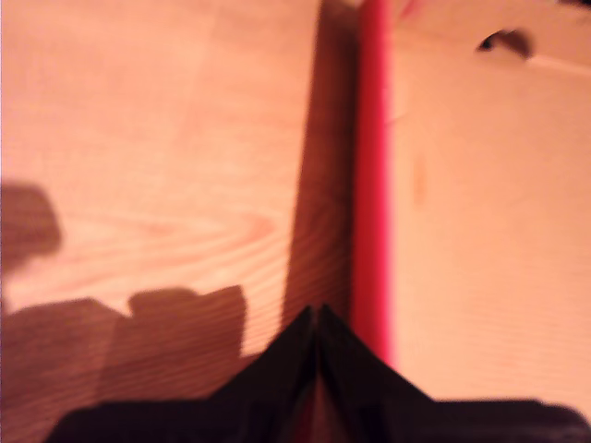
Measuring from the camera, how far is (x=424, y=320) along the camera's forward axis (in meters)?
0.218

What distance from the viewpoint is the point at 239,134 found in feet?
0.726

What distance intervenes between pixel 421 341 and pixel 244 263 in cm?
9.8

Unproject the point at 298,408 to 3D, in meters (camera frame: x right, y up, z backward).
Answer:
(-0.002, -0.040, -0.094)

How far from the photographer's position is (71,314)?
0.149 m

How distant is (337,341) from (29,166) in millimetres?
133

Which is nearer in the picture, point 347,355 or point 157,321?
point 347,355

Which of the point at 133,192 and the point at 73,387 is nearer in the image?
the point at 73,387

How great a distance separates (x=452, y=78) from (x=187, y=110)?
0.639ft

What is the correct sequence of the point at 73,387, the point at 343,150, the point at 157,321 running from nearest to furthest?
the point at 73,387, the point at 157,321, the point at 343,150

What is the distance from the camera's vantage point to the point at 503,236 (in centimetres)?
25.8

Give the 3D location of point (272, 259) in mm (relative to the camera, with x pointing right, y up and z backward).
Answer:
(-16, -15, -207)

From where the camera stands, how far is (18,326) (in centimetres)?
13.8

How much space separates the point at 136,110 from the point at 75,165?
0.131 feet

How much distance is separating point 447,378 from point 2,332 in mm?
188

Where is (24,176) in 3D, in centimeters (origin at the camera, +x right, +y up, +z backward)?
(-10.3, 2.0, -15.4)

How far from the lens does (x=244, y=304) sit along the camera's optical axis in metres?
0.190

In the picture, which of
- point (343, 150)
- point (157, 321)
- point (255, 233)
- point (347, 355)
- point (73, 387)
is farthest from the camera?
point (343, 150)

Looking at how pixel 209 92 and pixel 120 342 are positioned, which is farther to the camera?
pixel 209 92

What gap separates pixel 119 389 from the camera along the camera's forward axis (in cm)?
15.0

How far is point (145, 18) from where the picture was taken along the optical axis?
0.211 meters

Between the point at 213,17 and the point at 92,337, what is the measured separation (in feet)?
0.604

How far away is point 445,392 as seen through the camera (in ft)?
0.671
